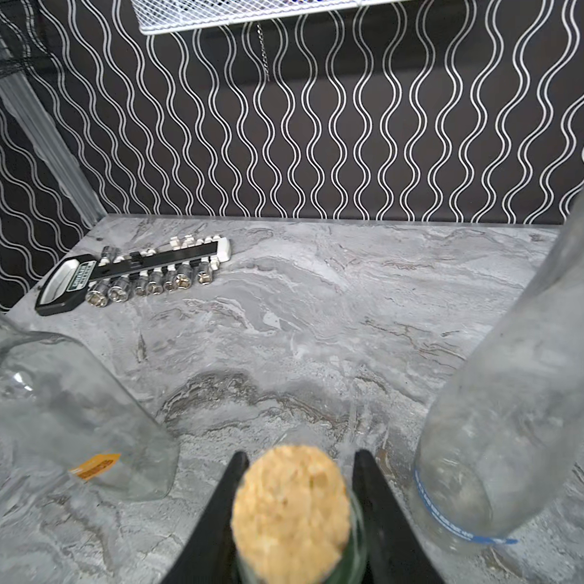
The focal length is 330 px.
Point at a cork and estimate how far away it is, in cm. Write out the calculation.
Position in the image: (289, 524)
Edge pixels: (232, 514), (350, 514)
Apparent span = 350 - 232 = 118 px
True span ≈ 2.3 cm
Distance = focal length * true span / apparent span = 330 * 2.3 / 118 = 6.4 cm
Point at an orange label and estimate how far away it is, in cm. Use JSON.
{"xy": [98, 465], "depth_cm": 25.6}
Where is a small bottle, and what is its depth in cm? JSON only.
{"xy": [46, 392], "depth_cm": 20.8}
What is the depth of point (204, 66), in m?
0.53
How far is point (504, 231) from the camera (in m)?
0.53
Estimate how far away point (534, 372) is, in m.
0.13
